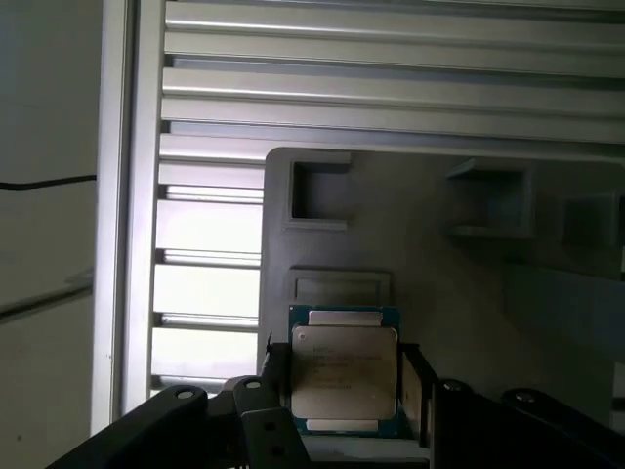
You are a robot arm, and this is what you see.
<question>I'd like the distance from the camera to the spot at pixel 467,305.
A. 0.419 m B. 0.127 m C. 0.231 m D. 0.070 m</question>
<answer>C</answer>
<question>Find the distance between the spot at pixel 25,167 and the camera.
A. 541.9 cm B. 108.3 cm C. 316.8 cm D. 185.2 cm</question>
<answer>B</answer>
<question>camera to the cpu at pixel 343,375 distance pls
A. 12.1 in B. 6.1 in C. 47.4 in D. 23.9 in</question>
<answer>B</answer>
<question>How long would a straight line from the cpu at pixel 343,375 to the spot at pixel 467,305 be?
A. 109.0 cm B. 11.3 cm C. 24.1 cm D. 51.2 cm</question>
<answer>B</answer>
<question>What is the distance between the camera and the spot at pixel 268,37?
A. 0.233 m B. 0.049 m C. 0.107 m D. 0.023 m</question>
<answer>A</answer>
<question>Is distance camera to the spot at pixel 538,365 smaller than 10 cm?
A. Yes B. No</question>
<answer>B</answer>
